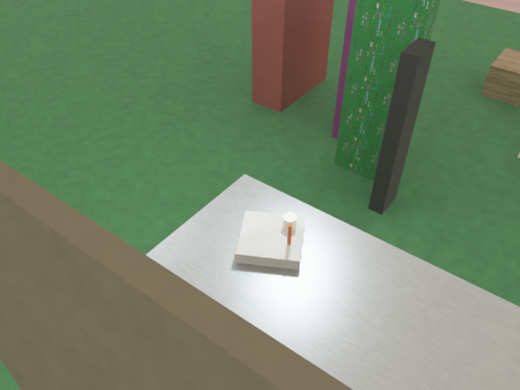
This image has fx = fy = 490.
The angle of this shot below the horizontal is 41 degrees.
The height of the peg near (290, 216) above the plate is 2.8cm.
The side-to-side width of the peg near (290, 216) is 3.1cm.
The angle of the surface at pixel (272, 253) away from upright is 89 degrees.
